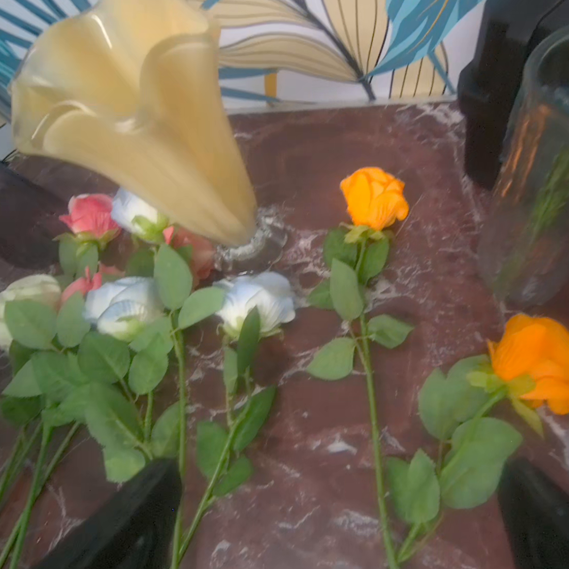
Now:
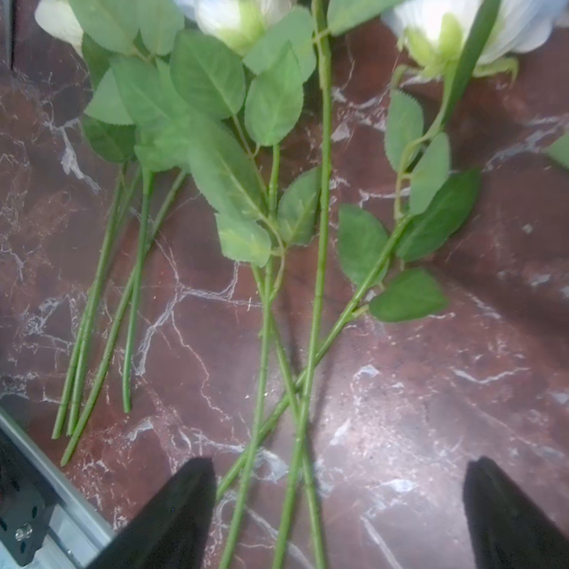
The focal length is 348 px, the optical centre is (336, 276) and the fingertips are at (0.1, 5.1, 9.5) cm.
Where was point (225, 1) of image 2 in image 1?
[118, 320]
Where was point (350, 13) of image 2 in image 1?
[190, 319]
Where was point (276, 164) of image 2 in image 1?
[150, 405]
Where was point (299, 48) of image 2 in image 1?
[164, 335]
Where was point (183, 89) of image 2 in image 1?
[85, 368]
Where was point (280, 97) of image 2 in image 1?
[153, 363]
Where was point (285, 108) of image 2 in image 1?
[156, 369]
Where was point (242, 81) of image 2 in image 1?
[127, 357]
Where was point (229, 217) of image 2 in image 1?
[114, 449]
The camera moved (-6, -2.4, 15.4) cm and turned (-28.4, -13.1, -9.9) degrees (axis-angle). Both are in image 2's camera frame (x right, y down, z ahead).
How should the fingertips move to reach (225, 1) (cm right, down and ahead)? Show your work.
In image 1: (118, 320)
Lens distortion: small, but non-square pixels can throw off triangulation
Depth by eye ≈ 18.6 cm
Right of the camera ≈ -5.9 cm
Down from the camera ≈ -13.7 cm
Offset = (right, down, depth) − fingertips = (-5.9, -13.7, 18.6) − (0.1, 5.1, 9.5) = (-6.0, -18.8, 9.1) cm
Between the fingers? no
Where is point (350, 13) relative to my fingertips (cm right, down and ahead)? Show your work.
In image 1: (190, 319)
Lens distortion: small, but non-square pixels can throw off triangulation
Depth by eye ≈ 17.7 cm
Right of the camera ≈ 0.7 cm
Down from the camera ≈ -12.5 cm
Offset = (right, down, depth) − fingertips = (0.7, -12.5, 17.7) − (0.1, 5.1, 9.5) = (0.6, -17.6, 8.2) cm
Between the fingers? no
